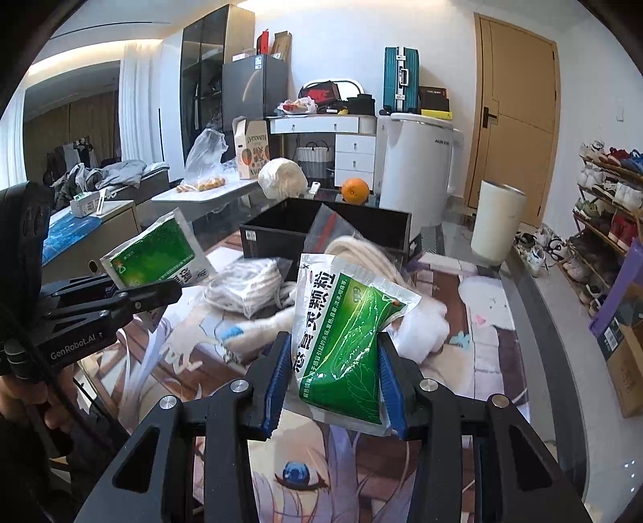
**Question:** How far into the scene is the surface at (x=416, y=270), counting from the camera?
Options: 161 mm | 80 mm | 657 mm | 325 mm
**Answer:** 325 mm

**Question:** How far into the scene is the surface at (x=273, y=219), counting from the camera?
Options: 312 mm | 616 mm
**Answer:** 312 mm

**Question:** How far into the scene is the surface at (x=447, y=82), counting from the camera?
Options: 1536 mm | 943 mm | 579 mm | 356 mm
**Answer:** 1536 mm

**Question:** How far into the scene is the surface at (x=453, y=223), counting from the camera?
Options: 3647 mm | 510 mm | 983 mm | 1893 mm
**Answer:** 510 mm

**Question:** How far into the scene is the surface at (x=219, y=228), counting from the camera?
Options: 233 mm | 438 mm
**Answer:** 438 mm

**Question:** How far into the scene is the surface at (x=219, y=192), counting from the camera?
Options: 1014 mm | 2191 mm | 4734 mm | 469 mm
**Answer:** 1014 mm

